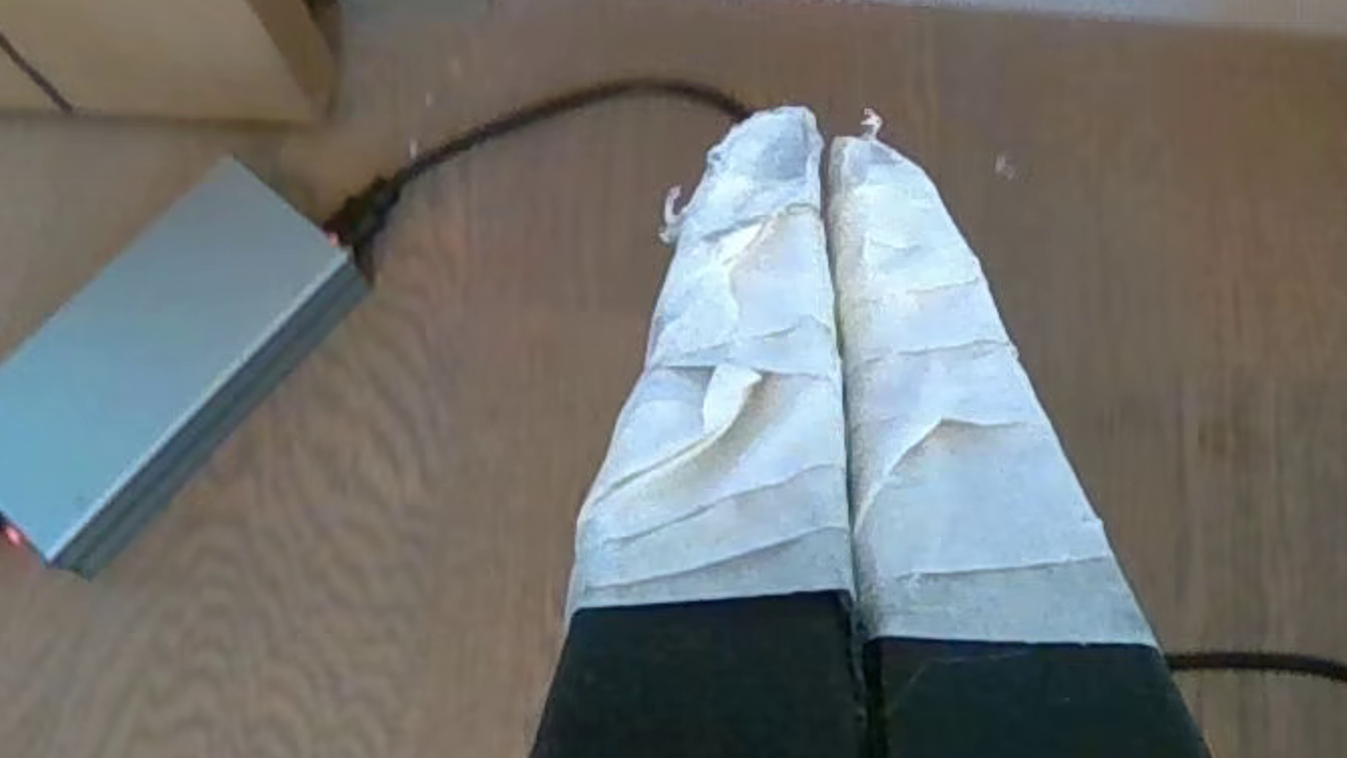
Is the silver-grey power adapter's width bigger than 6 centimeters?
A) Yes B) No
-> A
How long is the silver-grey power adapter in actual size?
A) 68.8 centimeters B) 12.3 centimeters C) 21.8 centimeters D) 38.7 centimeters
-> C
